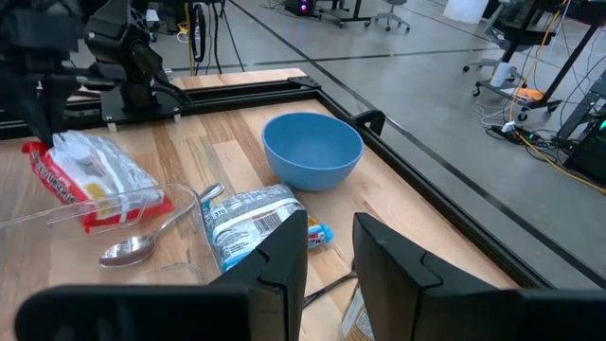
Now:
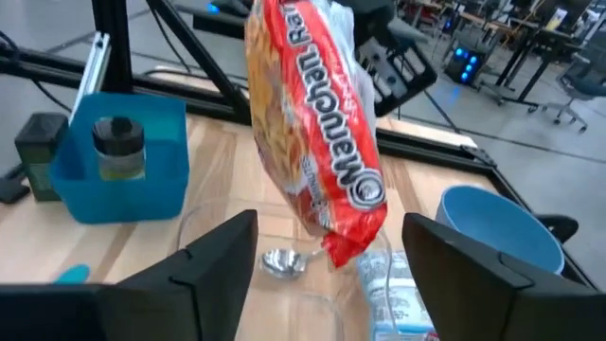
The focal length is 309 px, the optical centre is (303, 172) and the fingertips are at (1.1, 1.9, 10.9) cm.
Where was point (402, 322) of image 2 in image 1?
[244, 251]
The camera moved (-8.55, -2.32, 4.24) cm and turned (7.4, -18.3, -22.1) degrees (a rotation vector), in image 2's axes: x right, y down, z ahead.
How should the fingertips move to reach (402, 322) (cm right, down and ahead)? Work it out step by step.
Match in image 1: (244, 251)
Lens distortion: small
Without the rotation = (244, 251) rotated by (-7.4, 18.3, 22.1) degrees = (307, 282)
Parallax in x = 307 − 402 = -95 px
Pixels from centre = 307 − 303 = 4 px
Depth = (focal length × move right − pixels from centre × move ahead) ÷ parallax = (309 × (-8.55) − 4 × 4.24) ÷ (-95) = (-2641.95 − 16.96) ÷ (-95) = -2658.91 ÷ (-95) = 28.0 cm
Right of the camera ≈ 9.1 cm
Down from the camera ≈ 13.7 cm
From the fingertips = (right, down, depth) − fingertips = (9.1, 13.7, 28.0) − (1.1, 1.9, 10.9) = (8.0, 11.8, 17.1) cm
Would closing now pinch that exact spot? no
